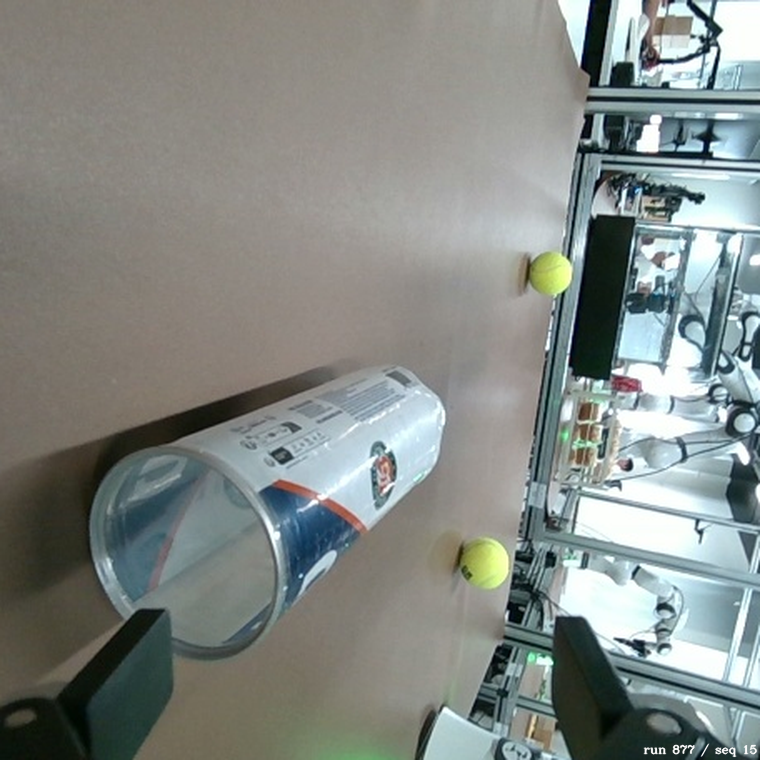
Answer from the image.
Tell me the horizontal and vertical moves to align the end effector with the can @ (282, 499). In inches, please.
left: 1.2; up: 1.0
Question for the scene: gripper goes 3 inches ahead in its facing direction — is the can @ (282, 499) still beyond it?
No
